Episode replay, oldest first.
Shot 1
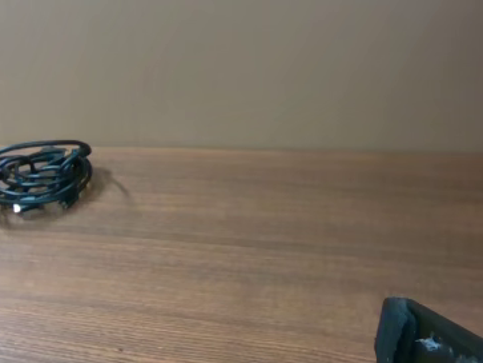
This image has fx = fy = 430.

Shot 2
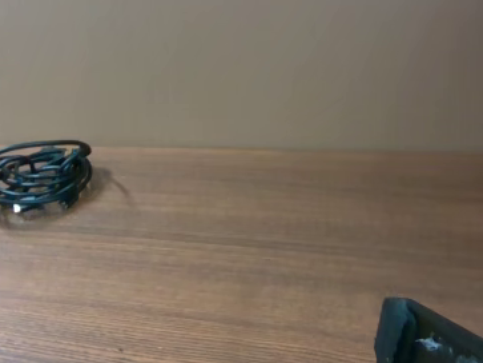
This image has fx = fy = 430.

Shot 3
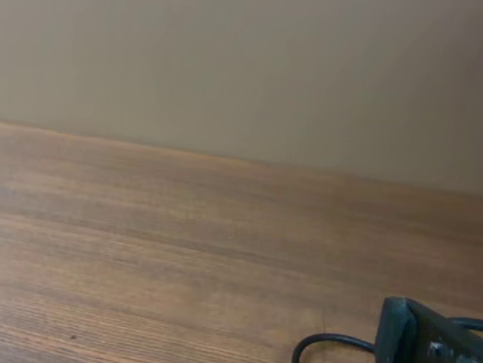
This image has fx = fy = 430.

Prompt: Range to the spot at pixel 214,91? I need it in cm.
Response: about 59.9 centimetres

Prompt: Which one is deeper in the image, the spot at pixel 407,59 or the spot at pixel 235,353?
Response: the spot at pixel 407,59

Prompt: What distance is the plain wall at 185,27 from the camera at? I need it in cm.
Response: about 56.2 centimetres

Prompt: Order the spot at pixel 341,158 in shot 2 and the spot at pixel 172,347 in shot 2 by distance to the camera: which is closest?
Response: the spot at pixel 172,347 in shot 2

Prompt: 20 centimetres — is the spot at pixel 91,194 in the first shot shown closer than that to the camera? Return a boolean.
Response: false

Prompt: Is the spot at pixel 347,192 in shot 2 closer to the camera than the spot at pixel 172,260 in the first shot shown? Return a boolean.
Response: false

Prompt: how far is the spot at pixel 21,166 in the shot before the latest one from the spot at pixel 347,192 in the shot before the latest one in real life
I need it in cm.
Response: about 40.0 centimetres

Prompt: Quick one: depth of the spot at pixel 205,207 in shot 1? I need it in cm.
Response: about 49.1 centimetres

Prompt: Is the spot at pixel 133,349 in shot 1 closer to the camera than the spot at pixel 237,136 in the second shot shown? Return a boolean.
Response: true

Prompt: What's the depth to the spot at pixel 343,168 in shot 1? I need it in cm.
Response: about 57.7 centimetres

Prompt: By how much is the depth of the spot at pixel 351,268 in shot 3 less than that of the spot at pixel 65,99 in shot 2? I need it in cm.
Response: 17.7 centimetres

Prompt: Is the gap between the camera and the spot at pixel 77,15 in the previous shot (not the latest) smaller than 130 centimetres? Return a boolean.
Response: true

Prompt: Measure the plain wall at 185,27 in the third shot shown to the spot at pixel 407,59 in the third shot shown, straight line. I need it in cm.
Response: about 28.8 centimetres

